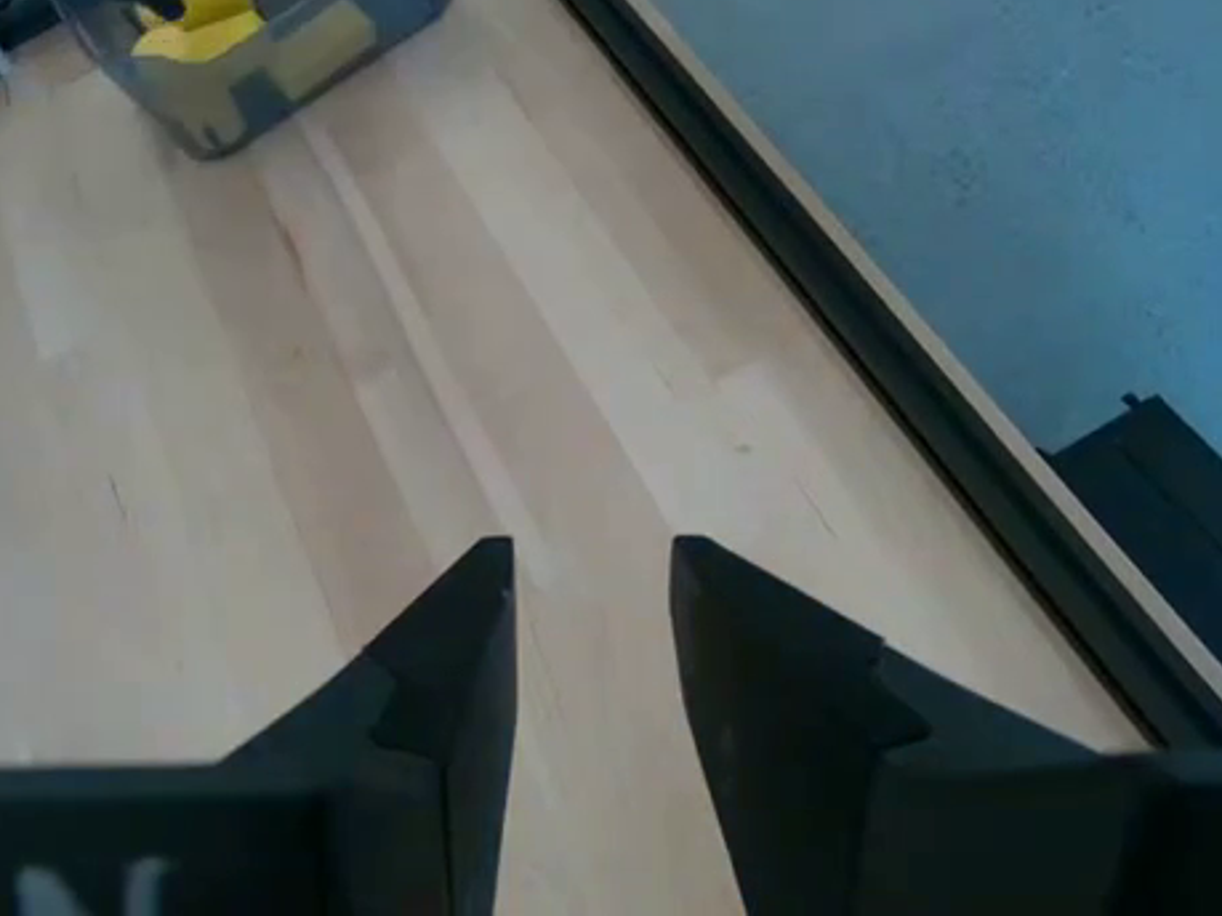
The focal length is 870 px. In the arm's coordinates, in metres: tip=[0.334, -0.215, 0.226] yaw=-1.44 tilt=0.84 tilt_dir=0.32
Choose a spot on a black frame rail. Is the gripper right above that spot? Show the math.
Black frame rail: at (1178, 712)
Spot straight below the gripper: (674, 764)
Offset right in the picture ≈ 0.167 m
Offset up in the picture ≈ 0.012 m
Picture right, in the arm's axes = (cos(yaw), sin(yaw)) = (cos(-1.44), sin(-1.44)) = (0.130, -0.991)
Picture up, in the arm's axes = (-sin(yaw), cos(yaw)) = (0.991, 0.130)
Move = offset right · picture right + offset up · picture up = 0.167 · (0.130, -0.991) + 0.012 · (0.991, 0.130) = (0.034, -0.164) m
New position = tip + move = (0.334, -0.215) + (0.034, -0.164) = (0.368, -0.379) m
Length of the move = √(0.034² + (-0.164)²) = 0.167 m
Lined up (within 0.02 m)? 0.167 ≥ 0.02, so no
